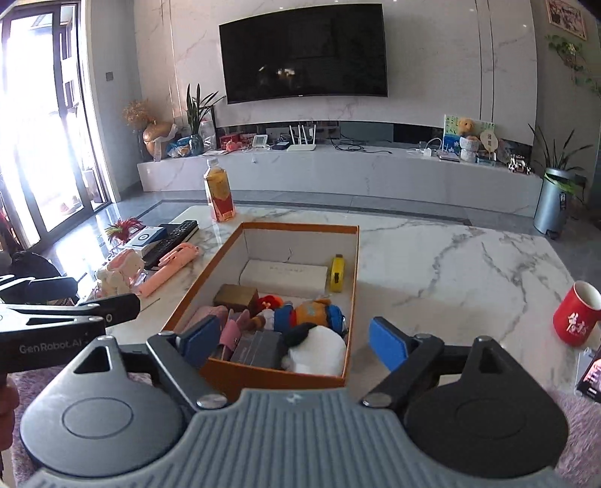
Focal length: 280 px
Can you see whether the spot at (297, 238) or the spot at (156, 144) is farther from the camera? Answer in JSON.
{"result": "spot at (156, 144)"}

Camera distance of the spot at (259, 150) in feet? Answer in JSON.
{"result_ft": 6.7}

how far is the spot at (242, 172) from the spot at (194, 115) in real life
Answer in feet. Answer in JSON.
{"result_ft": 2.3}

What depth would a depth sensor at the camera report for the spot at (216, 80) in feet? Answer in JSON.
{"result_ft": 6.4}

